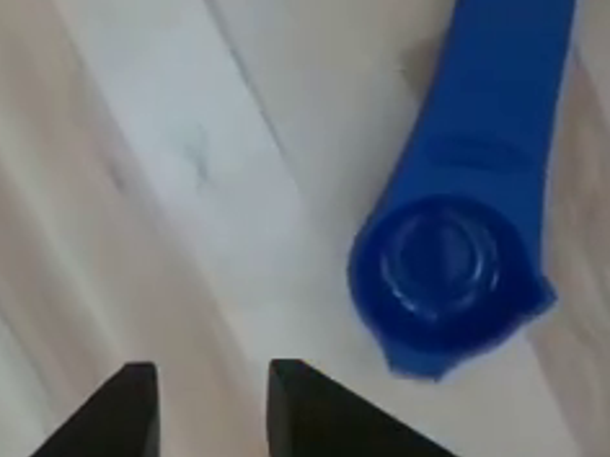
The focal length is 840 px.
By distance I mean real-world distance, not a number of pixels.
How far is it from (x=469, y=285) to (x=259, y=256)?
0.220 feet

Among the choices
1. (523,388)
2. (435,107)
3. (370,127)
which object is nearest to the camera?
(435,107)

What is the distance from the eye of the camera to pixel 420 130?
25.4 cm

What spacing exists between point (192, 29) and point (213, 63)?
1.2 centimetres

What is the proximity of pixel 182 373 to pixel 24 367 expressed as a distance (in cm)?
6.2

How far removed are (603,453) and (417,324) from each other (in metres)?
0.082

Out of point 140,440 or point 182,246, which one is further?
point 182,246

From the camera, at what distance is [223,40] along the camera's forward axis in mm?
268

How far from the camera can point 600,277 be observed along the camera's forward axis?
28.3 centimetres

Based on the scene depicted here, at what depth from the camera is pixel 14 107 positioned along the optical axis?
0.278 meters

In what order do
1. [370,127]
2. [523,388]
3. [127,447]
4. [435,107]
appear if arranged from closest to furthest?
[127,447]
[435,107]
[370,127]
[523,388]

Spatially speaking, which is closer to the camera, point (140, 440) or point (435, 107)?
point (140, 440)

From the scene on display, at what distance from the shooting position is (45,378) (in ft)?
1.003

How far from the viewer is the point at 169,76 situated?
0.272 m

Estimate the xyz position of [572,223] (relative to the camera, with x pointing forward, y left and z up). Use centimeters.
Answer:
(27.9, -8.0, 0.1)

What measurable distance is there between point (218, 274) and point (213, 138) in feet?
0.156

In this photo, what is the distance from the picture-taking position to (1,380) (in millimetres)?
307

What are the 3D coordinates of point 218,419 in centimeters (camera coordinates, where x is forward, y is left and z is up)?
(30.6, 3.2, -7.0)

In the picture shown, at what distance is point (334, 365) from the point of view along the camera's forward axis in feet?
0.974

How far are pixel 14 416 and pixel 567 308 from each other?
202 millimetres

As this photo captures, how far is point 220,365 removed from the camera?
29.9 cm

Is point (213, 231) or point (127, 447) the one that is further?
point (213, 231)

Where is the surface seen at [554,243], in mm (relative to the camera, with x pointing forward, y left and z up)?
(281, -75, -5)
